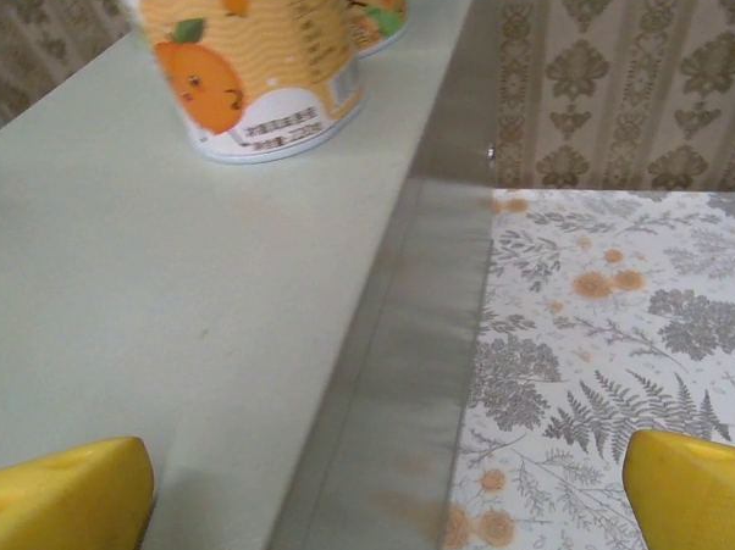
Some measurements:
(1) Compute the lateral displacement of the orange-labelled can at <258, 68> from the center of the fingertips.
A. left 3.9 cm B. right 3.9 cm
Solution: A
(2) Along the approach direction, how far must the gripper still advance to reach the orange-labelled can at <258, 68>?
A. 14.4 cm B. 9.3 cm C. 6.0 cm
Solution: B
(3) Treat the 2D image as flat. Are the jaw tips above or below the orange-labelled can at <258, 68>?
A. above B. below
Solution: B
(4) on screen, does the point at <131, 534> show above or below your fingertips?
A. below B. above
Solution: A
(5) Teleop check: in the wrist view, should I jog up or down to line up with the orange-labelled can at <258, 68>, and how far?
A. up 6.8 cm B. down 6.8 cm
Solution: A
